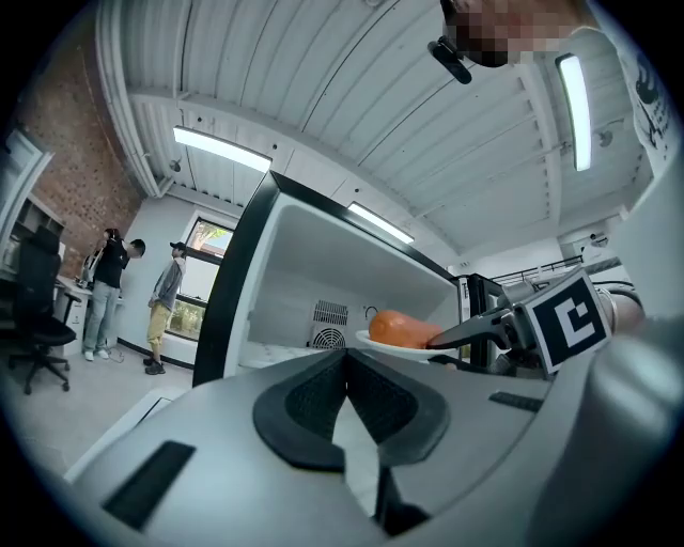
From this vantage point, how far off is point [332, 319] (cm)? Format: JSON
=> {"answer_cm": 36.5}
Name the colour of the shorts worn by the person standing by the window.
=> Yellow
How far apart, point to point, are point [397, 128] and the plate seen at [403, 350] (cm)? Format: JSON
=> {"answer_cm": 183.7}
Compute the depth of the plate seen at [403, 350] in camera coordinates. (in cm) Format: JSON
=> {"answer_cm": 15.9}
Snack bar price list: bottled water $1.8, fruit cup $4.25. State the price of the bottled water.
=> The bottled water costs $1.8.
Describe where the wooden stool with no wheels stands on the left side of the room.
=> The seat on the left is not a wooden stool but a black office chair on wheels, standing near the desk.
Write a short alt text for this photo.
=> A fisheye view from a gripper shows a second gripper near a plate with an orange item at an open white-lined compartment, with two people in the background.
How far does point [278, 378] lie from the point of view of this shot (cm)? Format: JSON
=> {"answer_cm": 6.4}
